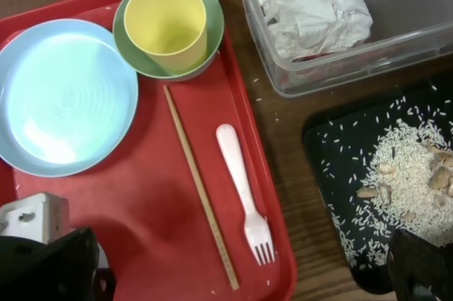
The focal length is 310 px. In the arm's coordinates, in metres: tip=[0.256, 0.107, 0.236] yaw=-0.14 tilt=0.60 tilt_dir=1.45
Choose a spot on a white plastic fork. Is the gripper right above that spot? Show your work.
White plastic fork: at (256, 227)
Spot straight below the gripper: (246, 202)
Offset right in the image ≈ 0.012 m
Offset up in the image ≈ -0.026 m
Image right, in the arm's axes = (cos(yaw), sin(yaw)) = (cos(-0.14), sin(-0.14)) = (0.990, -0.140)
Image up, in the arm's axes = (-sin(yaw), cos(yaw)) = (0.140, 0.990)
Move = offset right * image right + offset up * image up = 0.012 * (0.990, -0.140) + (-0.026) * (0.140, 0.990) = (0.008, -0.027) m
New position = tip + move = (0.256, 0.107) + (0.008, -0.027) = (0.264, 0.080) m
Distance to move = sqrt(0.008^2 + (-0.027)^2) = 0.028 m
Lined up (within 0.02 m)? 0.028 >= 0.02, so no
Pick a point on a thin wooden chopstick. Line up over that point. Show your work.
Thin wooden chopstick: at (204, 199)
Spot straight below the gripper: (246, 202)
Offset right in the image ≈ -0.046 m
Offset up in the image ≈ 0.003 m
Image right, in the arm's axes = (cos(yaw), sin(yaw)) = (cos(-0.14), sin(-0.14)) = (0.990, -0.140)
Image up, in the arm's axes = (-sin(yaw), cos(yaw)) = (0.140, 0.990)
Move = offset right * image right + offset up * image up = -0.046 * (0.990, -0.140) + 0.003 * (0.140, 0.990) = (-0.045, 0.009) m
New position = tip + move = (0.256, 0.107) + (-0.045, 0.009) = (0.211, 0.116) m
Distance to move = sqrt((-0.045)^2 + 0.009^2) = 0.046 m
Lined up to begin with (within 0.02 m)? 0.046 >= 0.02, so no
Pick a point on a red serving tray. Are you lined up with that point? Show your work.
Red serving tray: at (134, 199)
Spot straight below the gripper: (246, 202)
Offset right in the image ≈ -0.125 m
Offset up in the image ≈ 0.002 m
Image right, in the arm's axes = (cos(yaw), sin(yaw)) = (cos(-0.14), sin(-0.14)) = (0.990, -0.140)
Image up, in the arm's axes = (-sin(yaw), cos(yaw)) = (0.140, 0.990)
Move = offset right * image right + offset up * image up = -0.125 * (0.990, -0.140) + 0.002 * (0.140, 0.990) = (-0.123, 0.019) m
New position = tip + move = (0.256, 0.107) + (-0.123, 0.019) = (0.133, 0.126) m
Distance to move = sqrt((-0.123)^2 + 0.019^2) = 0.124 m
Lined up (within 0.02 m)? 0.124 >= 0.02, so no
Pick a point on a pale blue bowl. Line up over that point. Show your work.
Pale blue bowl: at (59, 101)
Spot straight below the gripper: (246, 202)
Offset right in the image ≈ -0.222 m
Offset up in the image ≈ 0.115 m
Image right, in the arm's axes = (cos(yaw), sin(yaw)) = (cos(-0.14), sin(-0.14)) = (0.990, -0.140)
Image up, in the arm's axes = (-sin(yaw), cos(yaw)) = (0.140, 0.990)
Move = offset right * image right + offset up * image up = -0.222 * (0.990, -0.140) + 0.115 * (0.140, 0.990) = (-0.204, 0.145) m
New position = tip + move = (0.256, 0.107) + (-0.204, 0.145) = (0.052, 0.252) m
Distance to move = sqrt((-0.204)^2 + 0.145^2) = 0.250 m
Lined up to begin with (within 0.02 m)? 0.250 >= 0.02, so no
